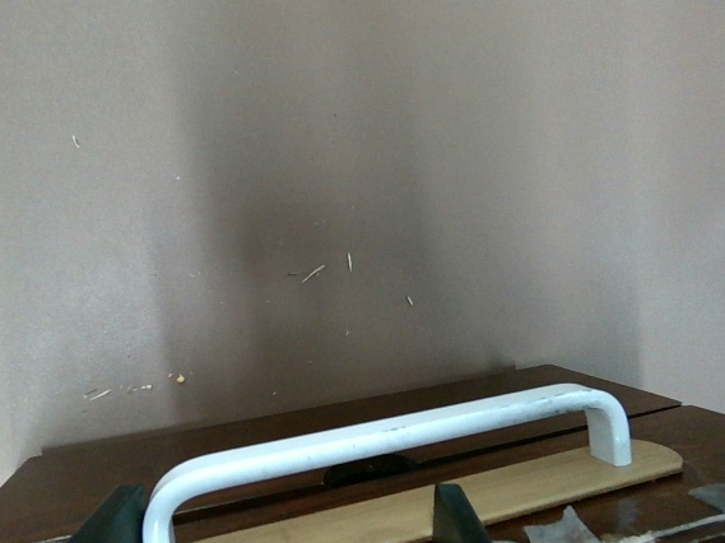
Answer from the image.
Prompt: need to line the fingers up with the white handle seen at 381,440, which way, left or right?
Response: right

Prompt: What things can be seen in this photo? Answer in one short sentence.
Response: A white handle on a light wooden board, a dark brown wooden surface, a plain greyish wall with small marks or bits on it, some grey scraps, and dark gripper tips.

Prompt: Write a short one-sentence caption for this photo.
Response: A gripper's view of a white bar handle fixed to a wooden board on a dark brown surface.

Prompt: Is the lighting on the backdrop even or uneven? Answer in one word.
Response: Uneven

